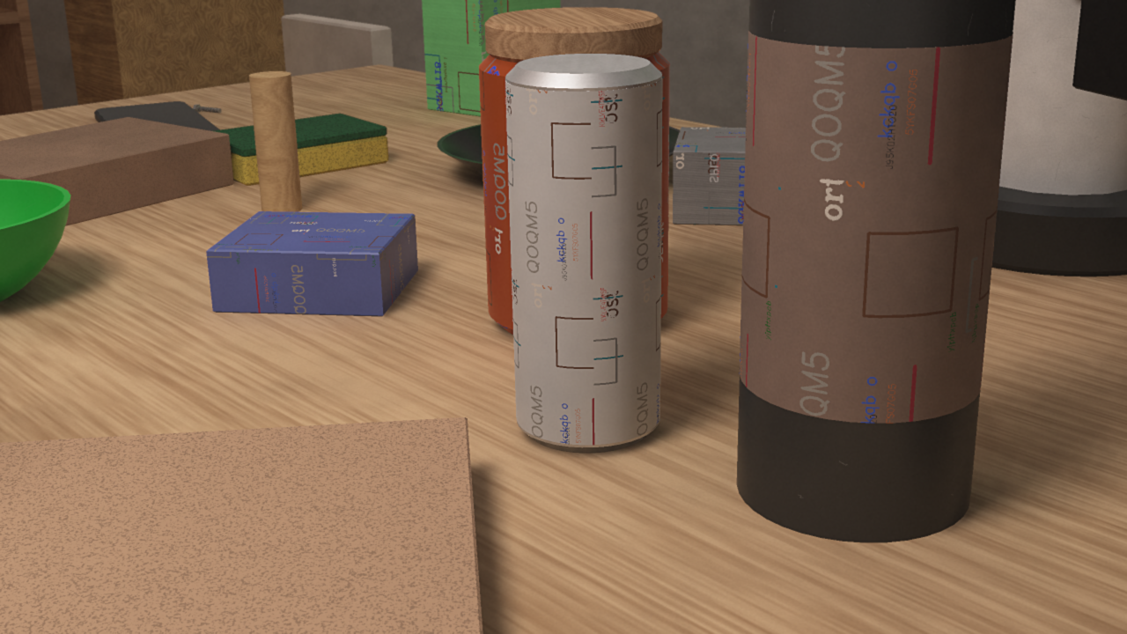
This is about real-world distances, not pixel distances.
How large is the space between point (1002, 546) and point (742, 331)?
10.2 centimetres

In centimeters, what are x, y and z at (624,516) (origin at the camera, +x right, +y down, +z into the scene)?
(2.0, 6.4, 43.0)

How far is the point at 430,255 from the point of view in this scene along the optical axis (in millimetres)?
711

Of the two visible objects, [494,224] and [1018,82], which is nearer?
[494,224]

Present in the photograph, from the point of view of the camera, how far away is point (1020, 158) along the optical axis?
67.5cm

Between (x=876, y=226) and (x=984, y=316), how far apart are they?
0.055m

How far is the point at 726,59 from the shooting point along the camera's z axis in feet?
10.395

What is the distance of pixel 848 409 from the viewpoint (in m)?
0.397

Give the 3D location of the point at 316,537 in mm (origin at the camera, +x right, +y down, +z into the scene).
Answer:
(-69, 62, 376)

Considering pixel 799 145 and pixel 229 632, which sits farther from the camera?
pixel 799 145

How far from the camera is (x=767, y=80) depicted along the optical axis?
38.6cm

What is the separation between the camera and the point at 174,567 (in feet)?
1.186

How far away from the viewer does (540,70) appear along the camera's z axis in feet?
1.443

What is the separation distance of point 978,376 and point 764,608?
102 millimetres

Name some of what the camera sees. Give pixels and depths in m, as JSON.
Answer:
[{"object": "cylinder", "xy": [276, 141], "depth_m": 0.783}]

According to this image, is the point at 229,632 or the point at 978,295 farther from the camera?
the point at 978,295

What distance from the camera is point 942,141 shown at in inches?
14.60

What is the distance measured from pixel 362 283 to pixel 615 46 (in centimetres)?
16.6
